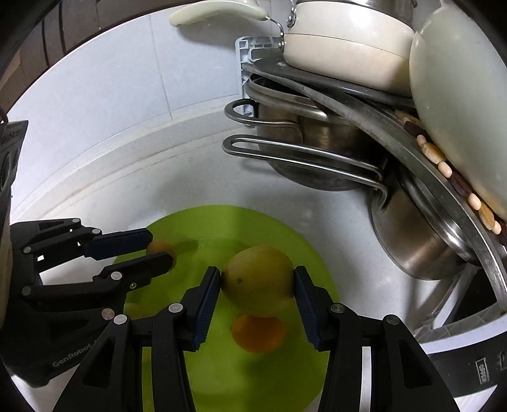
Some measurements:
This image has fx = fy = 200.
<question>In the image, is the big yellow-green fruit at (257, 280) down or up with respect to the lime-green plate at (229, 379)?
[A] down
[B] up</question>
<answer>B</answer>
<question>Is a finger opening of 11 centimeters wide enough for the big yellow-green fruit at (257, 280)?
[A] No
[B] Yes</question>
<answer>B</answer>
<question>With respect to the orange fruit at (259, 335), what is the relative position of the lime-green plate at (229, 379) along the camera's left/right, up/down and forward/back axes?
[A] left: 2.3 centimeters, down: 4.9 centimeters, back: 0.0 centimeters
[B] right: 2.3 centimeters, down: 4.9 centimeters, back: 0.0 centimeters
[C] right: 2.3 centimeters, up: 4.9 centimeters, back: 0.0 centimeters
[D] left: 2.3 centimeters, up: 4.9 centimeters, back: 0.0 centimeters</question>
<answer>A</answer>
